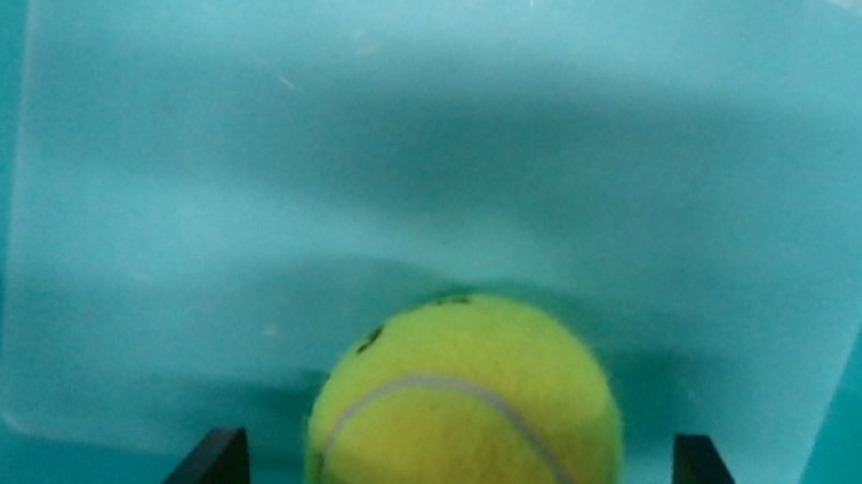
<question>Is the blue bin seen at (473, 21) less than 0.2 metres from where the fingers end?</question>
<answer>yes</answer>
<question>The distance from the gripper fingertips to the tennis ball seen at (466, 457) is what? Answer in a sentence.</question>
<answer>Distance from the claw tips to the tennis ball seen at (466, 457) is estimated at 0.8 inches.</answer>
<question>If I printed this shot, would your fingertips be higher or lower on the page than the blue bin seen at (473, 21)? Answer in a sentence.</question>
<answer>In the shot, the fingertips appear lower than the blue bin seen at (473, 21).</answer>
